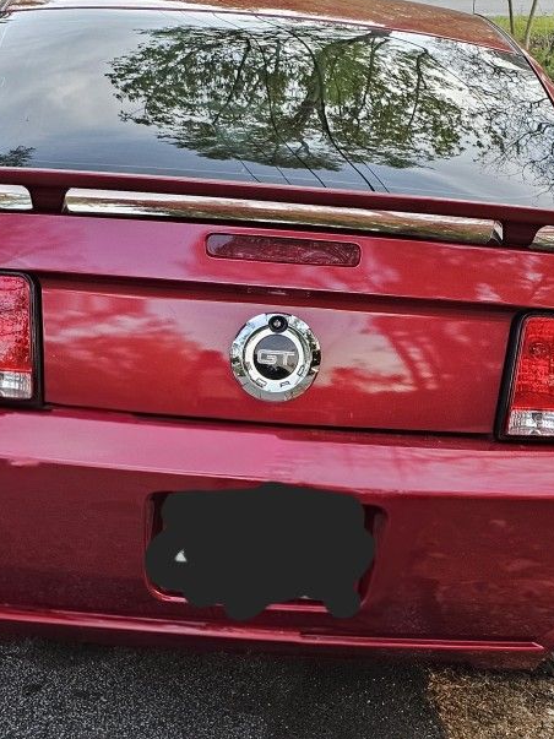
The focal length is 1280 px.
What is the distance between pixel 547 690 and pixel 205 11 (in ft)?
6.45

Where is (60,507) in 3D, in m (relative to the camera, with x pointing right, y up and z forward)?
(-0.40, -0.25, 2.33)

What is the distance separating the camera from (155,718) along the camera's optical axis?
2.90 m

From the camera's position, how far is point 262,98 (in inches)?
119

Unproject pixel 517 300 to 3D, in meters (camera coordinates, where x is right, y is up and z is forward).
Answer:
(0.44, 0.13, 2.36)

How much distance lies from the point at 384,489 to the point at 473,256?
0.46 metres

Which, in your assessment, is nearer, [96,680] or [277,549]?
[277,549]

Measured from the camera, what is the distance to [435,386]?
236cm

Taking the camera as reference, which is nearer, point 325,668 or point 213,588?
point 213,588

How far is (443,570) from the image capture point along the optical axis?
239 cm

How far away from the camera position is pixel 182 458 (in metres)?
2.30

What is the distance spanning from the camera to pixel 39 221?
92.5 inches

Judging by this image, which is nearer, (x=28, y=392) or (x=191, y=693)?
(x=28, y=392)

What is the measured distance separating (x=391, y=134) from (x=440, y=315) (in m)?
0.77

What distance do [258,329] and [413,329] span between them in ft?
0.94

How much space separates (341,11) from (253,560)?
1839mm

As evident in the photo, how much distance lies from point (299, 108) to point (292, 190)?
70 centimetres

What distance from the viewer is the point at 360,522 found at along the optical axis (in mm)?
2340

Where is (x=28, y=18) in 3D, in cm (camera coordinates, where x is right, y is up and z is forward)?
(-66, 93, 340)

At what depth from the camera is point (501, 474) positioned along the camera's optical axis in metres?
2.36

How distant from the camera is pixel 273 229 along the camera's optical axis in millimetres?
2320
